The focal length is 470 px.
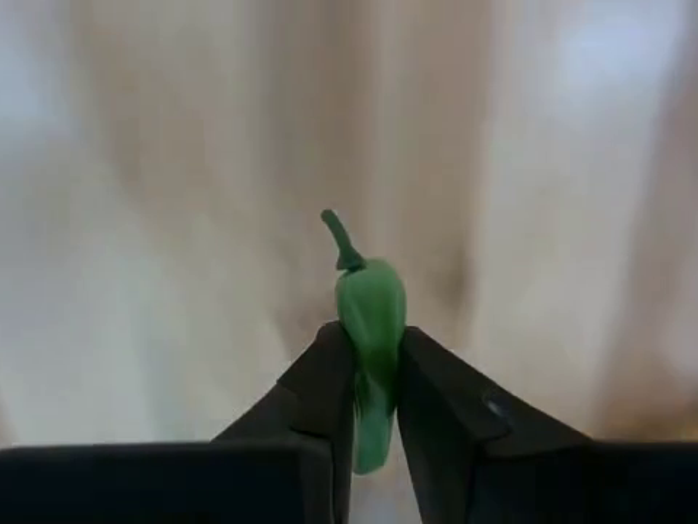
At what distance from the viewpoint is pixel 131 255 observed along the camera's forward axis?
0.467 feet

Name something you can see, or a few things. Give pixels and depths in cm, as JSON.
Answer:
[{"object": "small green chilli", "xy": [368, 303], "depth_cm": 9.9}]

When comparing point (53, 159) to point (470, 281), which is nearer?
point (53, 159)

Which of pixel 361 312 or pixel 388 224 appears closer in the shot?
pixel 361 312

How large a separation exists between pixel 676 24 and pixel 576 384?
163 mm

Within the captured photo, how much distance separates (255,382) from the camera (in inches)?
6.80

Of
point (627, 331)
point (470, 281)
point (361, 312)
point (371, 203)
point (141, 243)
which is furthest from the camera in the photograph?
point (627, 331)

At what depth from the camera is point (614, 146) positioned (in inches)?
7.73

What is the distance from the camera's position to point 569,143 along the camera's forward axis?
18.8cm

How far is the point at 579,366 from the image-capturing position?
235 mm

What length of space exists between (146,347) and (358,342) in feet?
0.295

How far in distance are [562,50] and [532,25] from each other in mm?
16

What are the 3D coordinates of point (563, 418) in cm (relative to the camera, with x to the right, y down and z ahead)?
(11.0, 8.1, 24.5)

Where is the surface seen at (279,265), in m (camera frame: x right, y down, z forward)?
(-0.024, 0.001, 0.161)

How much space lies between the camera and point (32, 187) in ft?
0.416

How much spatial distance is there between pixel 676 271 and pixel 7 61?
0.282 meters

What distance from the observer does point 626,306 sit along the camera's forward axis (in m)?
0.233

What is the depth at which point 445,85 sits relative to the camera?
161mm
